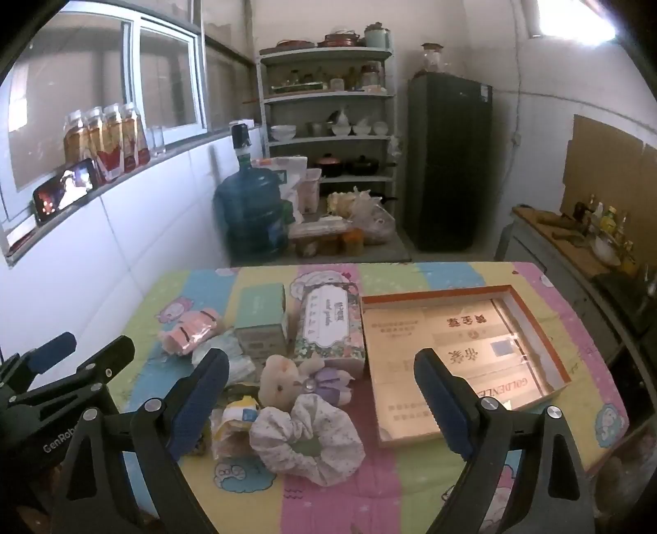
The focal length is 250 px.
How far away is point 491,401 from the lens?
0.065m

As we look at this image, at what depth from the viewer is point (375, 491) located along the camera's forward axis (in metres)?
0.191

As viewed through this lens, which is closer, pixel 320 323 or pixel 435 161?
pixel 320 323

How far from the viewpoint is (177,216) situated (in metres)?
0.664

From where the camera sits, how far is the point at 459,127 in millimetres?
1373

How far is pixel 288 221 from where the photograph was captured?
1304 mm

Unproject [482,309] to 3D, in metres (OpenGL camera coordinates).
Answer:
(0.280, -0.051, -0.380)

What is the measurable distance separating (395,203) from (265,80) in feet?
5.088

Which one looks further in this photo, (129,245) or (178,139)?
(178,139)

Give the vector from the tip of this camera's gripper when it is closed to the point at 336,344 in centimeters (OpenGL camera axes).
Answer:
(1.4, -3.7, -16.0)

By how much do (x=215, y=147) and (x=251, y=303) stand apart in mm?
898

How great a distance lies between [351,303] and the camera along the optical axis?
1.130ft

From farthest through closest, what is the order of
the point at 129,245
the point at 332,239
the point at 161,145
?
the point at 332,239, the point at 161,145, the point at 129,245

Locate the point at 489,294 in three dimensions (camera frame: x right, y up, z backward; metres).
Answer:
(0.302, -0.025, -0.390)

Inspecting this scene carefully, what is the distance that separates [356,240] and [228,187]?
0.571 meters

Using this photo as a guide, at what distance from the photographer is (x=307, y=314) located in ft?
1.094

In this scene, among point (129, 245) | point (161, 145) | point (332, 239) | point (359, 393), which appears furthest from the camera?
point (332, 239)

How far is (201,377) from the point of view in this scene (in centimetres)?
8.2

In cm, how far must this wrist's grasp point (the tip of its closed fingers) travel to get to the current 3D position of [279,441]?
13.9

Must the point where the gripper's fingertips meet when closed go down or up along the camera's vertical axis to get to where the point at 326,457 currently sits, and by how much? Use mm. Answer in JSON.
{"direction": "down", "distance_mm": 130}

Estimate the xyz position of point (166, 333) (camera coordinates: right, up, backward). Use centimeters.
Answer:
(-24.4, -8.2, -33.5)

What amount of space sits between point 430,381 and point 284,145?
2.122 meters

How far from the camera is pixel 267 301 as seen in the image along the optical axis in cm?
34.5

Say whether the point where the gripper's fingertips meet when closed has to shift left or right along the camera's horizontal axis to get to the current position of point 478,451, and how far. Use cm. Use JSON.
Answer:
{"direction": "right", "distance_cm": 4.1}

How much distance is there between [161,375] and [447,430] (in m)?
0.400

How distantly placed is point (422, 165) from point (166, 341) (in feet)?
6.225
